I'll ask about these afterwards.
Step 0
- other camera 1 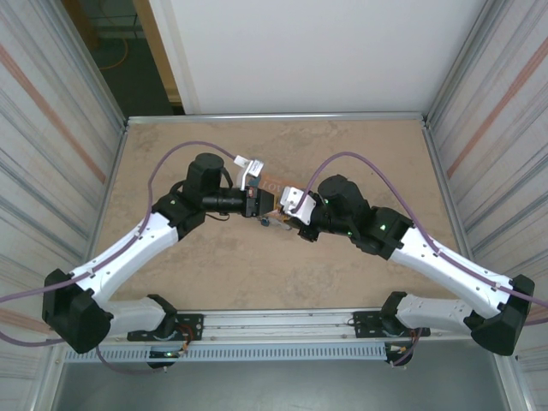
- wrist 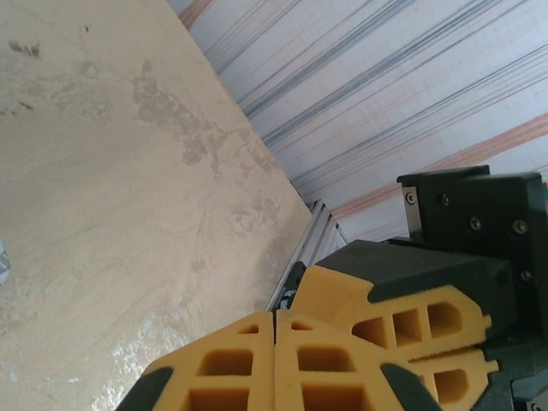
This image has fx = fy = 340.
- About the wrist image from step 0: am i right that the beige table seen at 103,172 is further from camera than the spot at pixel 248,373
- yes
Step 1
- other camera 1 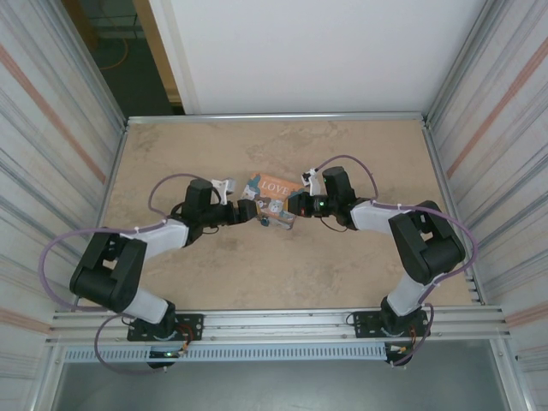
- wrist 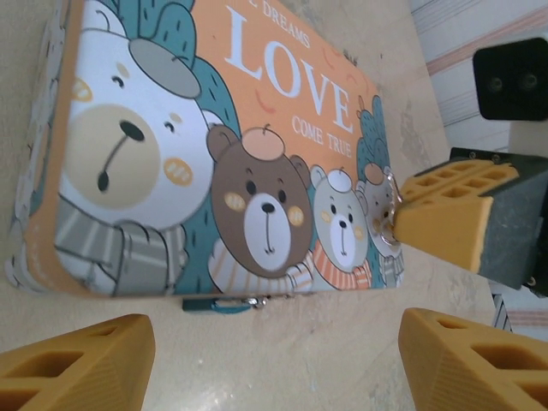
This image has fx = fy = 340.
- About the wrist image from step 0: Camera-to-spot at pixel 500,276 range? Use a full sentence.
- The camera sees the spot at pixel 500,276 at a depth of 10.8 centimetres.
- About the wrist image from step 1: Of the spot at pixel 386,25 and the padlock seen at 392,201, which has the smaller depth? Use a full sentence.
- Depth-wise, of the spot at pixel 386,25 and the padlock seen at 392,201, the nearer is the padlock seen at 392,201.
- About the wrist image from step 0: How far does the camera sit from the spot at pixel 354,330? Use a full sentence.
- The range from the camera to the spot at pixel 354,330 is 10.7 centimetres.
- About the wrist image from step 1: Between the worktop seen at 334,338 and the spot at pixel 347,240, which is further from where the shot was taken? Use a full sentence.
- For the spot at pixel 347,240 versus the worktop seen at 334,338, the deeper object is the worktop seen at 334,338.
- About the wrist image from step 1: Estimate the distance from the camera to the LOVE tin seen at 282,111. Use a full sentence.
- The depth at the LOVE tin seen at 282,111 is 13.6 centimetres.
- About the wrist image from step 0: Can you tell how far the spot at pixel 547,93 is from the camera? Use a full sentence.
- Looking through the camera, the spot at pixel 547,93 is about 53.8 centimetres away.
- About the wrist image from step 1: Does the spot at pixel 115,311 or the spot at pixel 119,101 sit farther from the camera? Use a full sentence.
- Checking the spot at pixel 115,311 against the spot at pixel 119,101, the farther from the camera turns out to be the spot at pixel 115,311.
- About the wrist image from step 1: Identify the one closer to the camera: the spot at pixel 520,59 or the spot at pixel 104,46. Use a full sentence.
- Of the spot at pixel 520,59 and the spot at pixel 104,46, the lower depth value goes to the spot at pixel 104,46.
